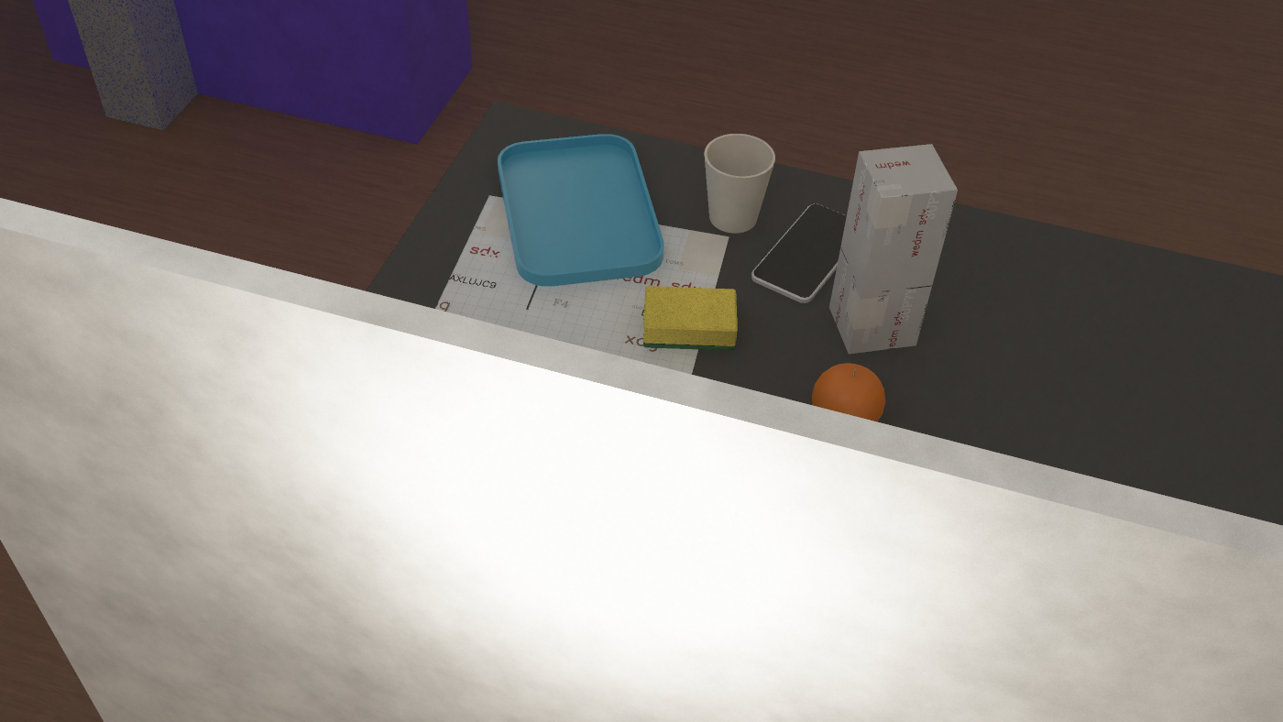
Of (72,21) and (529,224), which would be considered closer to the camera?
(529,224)

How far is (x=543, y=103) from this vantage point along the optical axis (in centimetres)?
274.6

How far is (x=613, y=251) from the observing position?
4.912 feet

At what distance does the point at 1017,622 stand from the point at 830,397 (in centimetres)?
64.5

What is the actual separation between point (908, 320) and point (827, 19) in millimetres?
1783

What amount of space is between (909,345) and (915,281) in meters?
0.098

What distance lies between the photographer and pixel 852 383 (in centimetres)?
128.4

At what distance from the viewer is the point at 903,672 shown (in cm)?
70.9

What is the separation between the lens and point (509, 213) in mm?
1515

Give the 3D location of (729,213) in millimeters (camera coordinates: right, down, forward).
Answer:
(101, -170, 1505)

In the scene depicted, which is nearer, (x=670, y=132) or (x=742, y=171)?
(x=742, y=171)

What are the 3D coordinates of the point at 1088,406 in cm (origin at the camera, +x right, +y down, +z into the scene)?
(46.6, 4.7, 136.2)

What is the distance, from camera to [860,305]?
4.424ft

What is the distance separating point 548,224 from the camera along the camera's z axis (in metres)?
1.526

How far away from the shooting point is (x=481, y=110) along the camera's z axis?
272.2 centimetres

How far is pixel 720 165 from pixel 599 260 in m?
0.186
